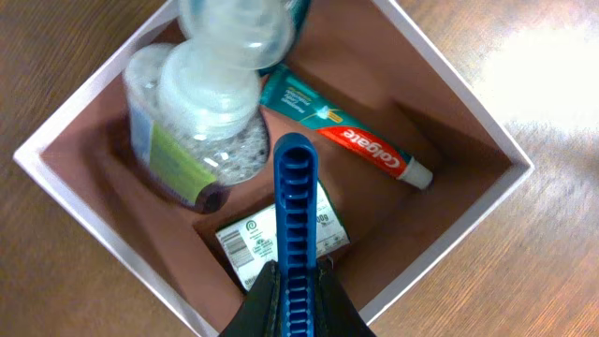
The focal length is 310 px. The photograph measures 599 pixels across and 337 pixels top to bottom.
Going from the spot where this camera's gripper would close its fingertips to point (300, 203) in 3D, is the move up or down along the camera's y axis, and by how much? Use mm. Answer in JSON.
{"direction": "up", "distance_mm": 25}

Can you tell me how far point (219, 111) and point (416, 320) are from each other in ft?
0.803

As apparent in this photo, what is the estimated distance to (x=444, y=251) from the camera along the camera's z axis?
0.535ft

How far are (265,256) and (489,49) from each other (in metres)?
0.241

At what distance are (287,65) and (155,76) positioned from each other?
0.390 ft

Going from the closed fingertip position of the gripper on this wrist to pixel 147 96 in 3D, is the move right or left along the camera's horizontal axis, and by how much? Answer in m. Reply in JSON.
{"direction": "left", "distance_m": 0.068}

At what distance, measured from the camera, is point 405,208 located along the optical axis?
0.236 metres

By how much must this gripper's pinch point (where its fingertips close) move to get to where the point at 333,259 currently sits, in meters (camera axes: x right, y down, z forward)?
(0.028, 0.040, 0.153)

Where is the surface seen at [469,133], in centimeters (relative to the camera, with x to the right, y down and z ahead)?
(10.3, -2.2, 18.3)

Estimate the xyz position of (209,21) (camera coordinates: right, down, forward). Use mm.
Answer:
(-28, -46, 94)

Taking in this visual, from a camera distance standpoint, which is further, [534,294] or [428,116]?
[534,294]

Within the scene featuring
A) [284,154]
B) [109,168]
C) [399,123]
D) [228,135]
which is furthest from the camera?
[399,123]

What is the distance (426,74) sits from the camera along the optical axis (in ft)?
0.568

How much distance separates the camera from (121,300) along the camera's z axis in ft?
0.825

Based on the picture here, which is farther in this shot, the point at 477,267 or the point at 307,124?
the point at 477,267

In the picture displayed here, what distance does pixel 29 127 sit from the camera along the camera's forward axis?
23.8cm

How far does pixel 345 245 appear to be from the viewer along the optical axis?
249 mm

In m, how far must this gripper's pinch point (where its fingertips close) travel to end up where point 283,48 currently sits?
0.076

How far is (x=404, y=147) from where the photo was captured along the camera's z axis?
245 millimetres

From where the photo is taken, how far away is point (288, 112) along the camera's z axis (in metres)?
0.232

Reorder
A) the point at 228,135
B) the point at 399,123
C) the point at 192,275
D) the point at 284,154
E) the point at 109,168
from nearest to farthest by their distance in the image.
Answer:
1. the point at 284,154
2. the point at 228,135
3. the point at 192,275
4. the point at 109,168
5. the point at 399,123

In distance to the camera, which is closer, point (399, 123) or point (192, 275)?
point (192, 275)

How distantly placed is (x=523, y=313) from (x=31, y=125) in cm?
43.9

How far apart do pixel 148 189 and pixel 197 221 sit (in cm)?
4.5

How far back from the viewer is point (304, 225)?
8.0cm

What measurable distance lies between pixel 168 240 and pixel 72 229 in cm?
10.8

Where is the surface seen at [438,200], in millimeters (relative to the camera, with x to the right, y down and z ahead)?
(94, 21, 205)
